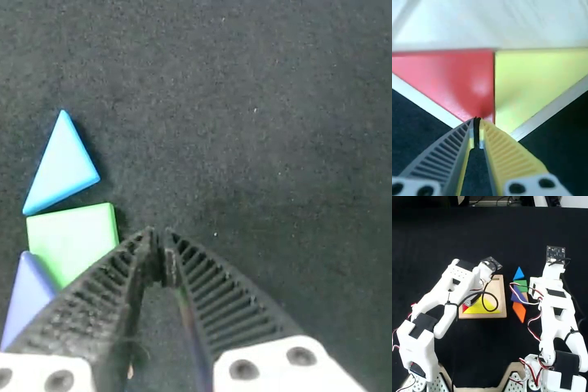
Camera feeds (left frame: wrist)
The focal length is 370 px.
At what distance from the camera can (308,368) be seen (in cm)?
7.6

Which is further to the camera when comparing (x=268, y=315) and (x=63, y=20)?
(x=63, y=20)

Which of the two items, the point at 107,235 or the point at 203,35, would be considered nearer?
the point at 107,235

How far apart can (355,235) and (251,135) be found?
0.063 metres

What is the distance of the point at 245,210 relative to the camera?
0.542 ft

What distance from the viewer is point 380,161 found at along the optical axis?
169 millimetres

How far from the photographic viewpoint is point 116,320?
0.089 metres

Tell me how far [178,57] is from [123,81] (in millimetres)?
28

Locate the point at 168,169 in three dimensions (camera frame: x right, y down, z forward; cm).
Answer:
(-1.3, -1.2, 16.8)

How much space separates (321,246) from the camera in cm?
16.3

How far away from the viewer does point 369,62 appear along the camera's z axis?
0.577 ft

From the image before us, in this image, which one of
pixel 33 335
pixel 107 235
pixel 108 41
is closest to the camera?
pixel 33 335

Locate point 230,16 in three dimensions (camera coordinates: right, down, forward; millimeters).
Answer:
(16, -87, 179)

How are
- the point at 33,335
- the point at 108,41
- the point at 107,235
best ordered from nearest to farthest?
1. the point at 33,335
2. the point at 107,235
3. the point at 108,41

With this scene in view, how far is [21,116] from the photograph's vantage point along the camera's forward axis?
0.172 m

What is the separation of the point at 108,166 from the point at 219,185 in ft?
0.169

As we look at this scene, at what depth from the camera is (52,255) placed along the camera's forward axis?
154mm

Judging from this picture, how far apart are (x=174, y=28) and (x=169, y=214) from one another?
9.0 cm

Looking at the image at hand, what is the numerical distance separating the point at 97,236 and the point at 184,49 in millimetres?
97

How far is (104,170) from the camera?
0.168 meters

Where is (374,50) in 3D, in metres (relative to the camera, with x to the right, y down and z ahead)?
(0.084, -0.068, 0.177)

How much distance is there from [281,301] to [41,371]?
0.110 m
